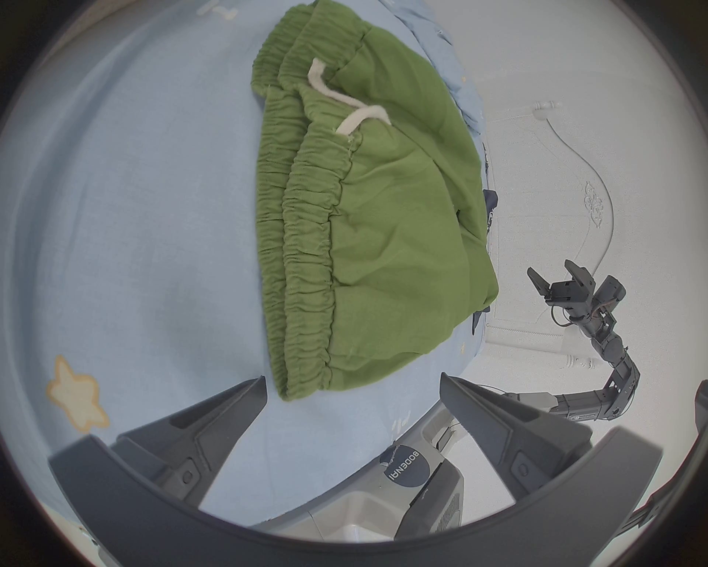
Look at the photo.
[request] Estimate the distance from the camera to the spot at pixel (456, 190). Tell me briefly.
[reply] Approximately 7.2 inches.
[request] Camera-to-spot at pixel (284, 243) range? Tell me briefly.
[reply] Approximately 3.7 inches.
[request] How far off is the spot at pixel (375, 215) from whoever took this picture? Tell me briefly.
[reply] It's about 5.1 inches away.
[request] distance from camera to the spot at pixel (408, 442)? Tell me briefly.
[reply] The depth is 10.1 inches.
[request] How far are the spot at pixel (284, 243) and the spot at pixel (456, 190) from each other? Tell me briefly.
[reply] Roughly 7.5 inches.
